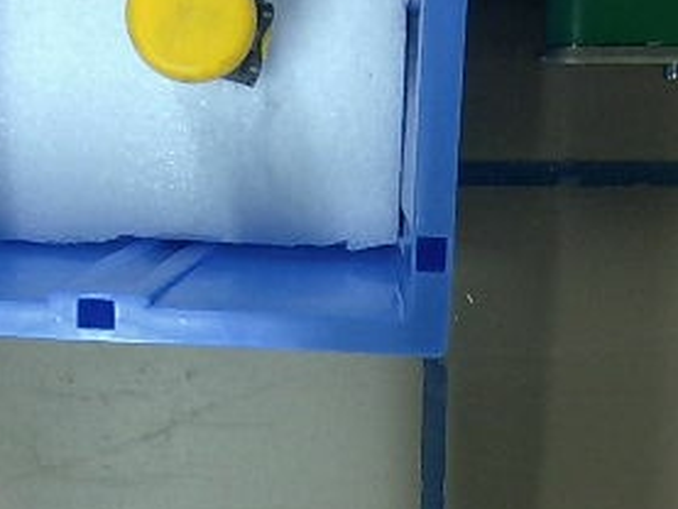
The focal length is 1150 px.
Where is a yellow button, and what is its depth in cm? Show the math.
Position in the image: (189, 1)
Edges: (126, 15), (255, 15)
Size in the image = 255 - 126 = 129 px
Physical size ~ 3.8 cm
Distance = focal length * physical size / size in the image = 1150 * 3.8 / 129 = 33.9 cm
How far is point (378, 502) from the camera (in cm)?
49.6
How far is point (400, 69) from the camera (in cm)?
42.2
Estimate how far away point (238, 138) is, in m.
0.429
